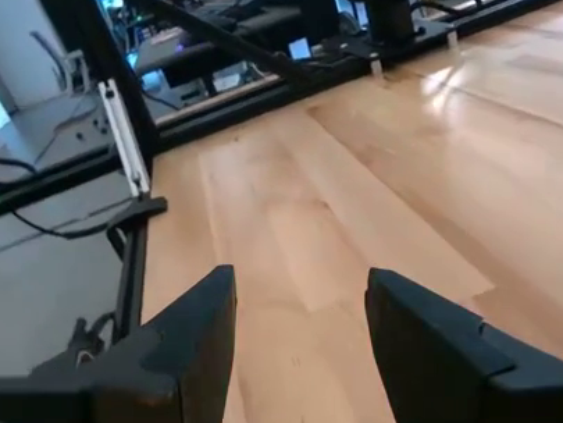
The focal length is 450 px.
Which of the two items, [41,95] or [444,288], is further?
[41,95]

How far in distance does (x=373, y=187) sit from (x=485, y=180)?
7.8cm

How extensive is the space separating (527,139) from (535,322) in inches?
7.12

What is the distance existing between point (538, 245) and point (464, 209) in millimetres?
54

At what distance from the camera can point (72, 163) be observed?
23.41 inches

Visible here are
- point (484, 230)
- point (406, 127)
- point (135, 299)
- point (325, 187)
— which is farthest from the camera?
point (406, 127)

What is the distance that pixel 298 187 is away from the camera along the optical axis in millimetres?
384

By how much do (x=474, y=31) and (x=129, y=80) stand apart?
1.477 ft

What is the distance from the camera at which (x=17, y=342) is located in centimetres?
173.2

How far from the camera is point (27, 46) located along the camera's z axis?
504.4 cm

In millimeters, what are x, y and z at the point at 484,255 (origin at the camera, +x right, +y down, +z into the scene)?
(111, 24, 251)

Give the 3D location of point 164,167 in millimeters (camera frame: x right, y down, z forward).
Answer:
(-138, -52, 526)

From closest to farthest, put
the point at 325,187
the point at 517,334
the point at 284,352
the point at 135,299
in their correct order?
the point at 517,334 → the point at 284,352 → the point at 135,299 → the point at 325,187

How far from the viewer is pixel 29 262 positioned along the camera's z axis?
2318mm

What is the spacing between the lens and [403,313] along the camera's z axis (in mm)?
85

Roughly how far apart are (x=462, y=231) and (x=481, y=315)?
0.221ft

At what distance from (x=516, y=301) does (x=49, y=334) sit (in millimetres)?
1858

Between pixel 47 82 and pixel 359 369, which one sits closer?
pixel 359 369

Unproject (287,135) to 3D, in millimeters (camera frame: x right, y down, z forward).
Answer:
(6, -83, 493)

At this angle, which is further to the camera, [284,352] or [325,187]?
[325,187]

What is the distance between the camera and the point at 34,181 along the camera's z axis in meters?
0.576

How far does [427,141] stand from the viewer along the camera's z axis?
0.385 metres

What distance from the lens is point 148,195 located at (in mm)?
472
